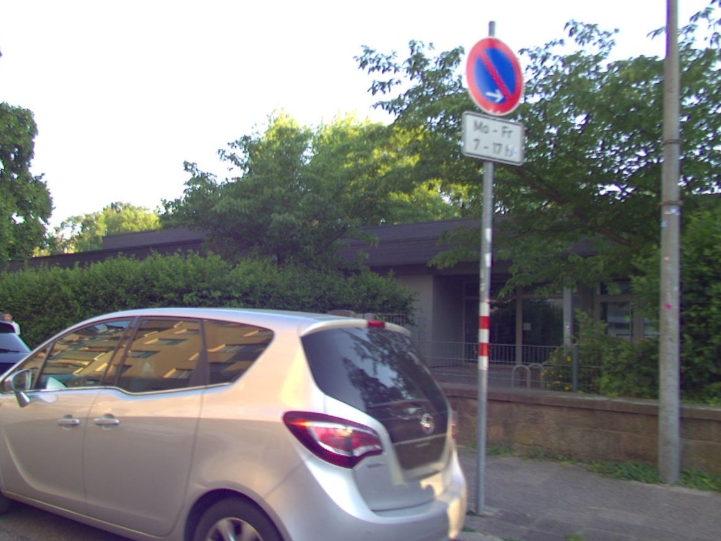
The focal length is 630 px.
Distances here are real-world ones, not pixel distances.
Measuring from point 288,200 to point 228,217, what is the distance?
4.65 feet

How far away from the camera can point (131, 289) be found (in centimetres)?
1118

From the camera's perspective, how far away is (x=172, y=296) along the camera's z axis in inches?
414

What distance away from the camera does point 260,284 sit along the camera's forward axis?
1153 centimetres

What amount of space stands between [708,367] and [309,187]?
28.3ft

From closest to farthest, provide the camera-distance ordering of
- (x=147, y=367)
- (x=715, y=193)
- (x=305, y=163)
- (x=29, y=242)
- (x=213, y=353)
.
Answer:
(x=213, y=353), (x=147, y=367), (x=715, y=193), (x=305, y=163), (x=29, y=242)

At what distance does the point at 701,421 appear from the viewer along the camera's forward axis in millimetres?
6180

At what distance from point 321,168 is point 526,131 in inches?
360

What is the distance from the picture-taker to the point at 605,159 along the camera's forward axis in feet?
32.6

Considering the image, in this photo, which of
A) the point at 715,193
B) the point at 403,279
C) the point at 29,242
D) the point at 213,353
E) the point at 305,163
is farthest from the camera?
the point at 29,242

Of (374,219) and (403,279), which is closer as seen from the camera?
(374,219)

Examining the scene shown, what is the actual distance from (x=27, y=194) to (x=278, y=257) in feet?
50.9

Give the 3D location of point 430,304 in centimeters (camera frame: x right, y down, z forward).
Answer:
(198, 100, 1918)

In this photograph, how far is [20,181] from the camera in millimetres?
25072

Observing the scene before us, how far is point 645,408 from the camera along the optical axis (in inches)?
252

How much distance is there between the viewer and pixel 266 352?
3177 millimetres

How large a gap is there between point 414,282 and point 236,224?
6.57 metres

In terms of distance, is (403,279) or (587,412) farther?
(403,279)

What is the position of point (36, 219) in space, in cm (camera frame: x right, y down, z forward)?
(-1313, -208, 2390)

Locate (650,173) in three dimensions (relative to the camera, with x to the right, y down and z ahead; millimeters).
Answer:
(3863, -1274, 9370)

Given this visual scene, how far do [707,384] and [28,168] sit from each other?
24557 mm

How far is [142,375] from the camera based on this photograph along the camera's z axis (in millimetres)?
5247

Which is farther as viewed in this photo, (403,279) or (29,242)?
(29,242)
